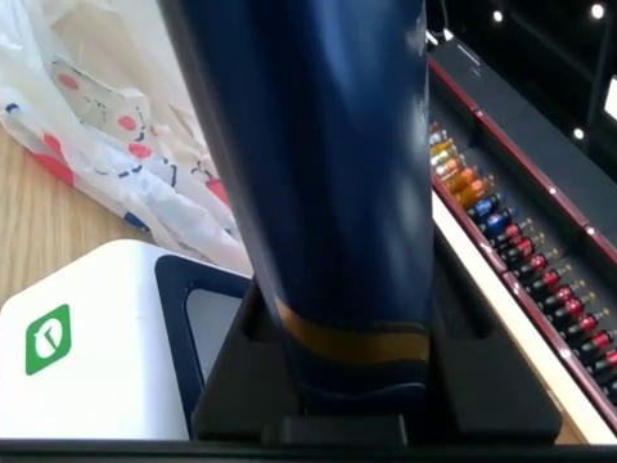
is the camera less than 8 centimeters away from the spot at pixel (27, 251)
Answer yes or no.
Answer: no
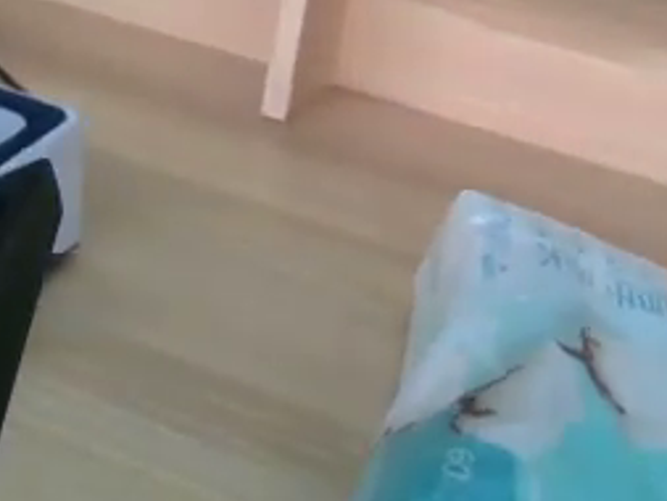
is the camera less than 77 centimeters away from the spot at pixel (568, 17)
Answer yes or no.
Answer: yes
